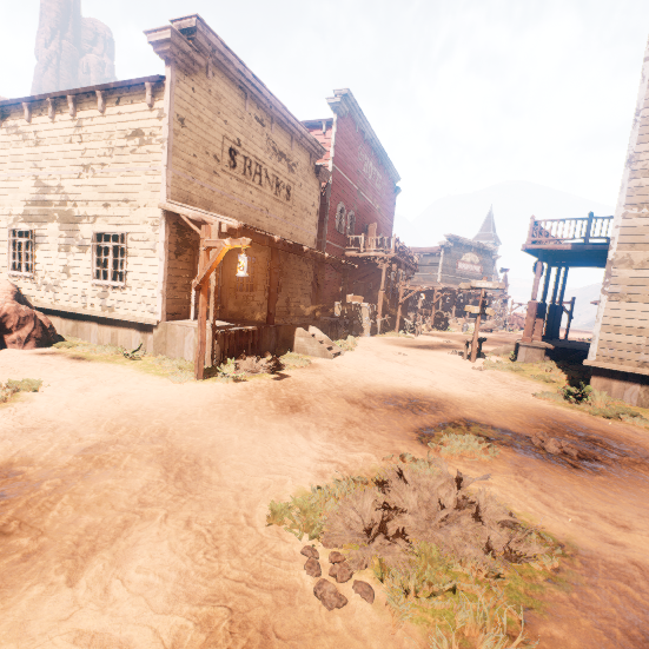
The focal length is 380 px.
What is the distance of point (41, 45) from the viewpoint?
3072 inches

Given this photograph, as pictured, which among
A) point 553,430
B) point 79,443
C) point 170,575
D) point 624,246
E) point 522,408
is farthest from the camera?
point 624,246

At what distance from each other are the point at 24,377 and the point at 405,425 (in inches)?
294

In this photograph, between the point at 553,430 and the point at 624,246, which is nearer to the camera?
the point at 553,430

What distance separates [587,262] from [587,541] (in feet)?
55.9

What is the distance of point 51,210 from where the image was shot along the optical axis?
11689 millimetres

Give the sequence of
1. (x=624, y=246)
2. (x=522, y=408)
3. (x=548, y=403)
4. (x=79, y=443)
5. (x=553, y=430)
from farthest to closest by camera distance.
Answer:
(x=624, y=246) → (x=548, y=403) → (x=522, y=408) → (x=553, y=430) → (x=79, y=443)

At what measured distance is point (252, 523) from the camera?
3.45 meters

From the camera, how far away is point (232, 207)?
41.7 ft

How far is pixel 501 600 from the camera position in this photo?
2.72m

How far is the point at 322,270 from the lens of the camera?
15.9 meters

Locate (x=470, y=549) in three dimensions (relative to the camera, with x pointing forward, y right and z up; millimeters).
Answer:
(2837, 1123, -1733)

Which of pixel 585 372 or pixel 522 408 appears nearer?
pixel 522 408

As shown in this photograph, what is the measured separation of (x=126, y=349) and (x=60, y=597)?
31.3ft

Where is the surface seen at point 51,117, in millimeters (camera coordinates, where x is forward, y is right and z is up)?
(11354, -8105, 6125)

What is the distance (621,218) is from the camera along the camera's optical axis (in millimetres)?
10152

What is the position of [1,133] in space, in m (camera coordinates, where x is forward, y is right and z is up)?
(12.39, -10.48, 6.17)

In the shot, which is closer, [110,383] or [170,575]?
[170,575]

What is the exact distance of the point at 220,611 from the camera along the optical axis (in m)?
2.36

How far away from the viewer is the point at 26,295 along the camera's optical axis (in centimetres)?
1236

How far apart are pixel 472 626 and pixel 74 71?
362 feet

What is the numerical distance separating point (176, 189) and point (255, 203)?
3959 millimetres

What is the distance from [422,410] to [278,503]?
15.2ft
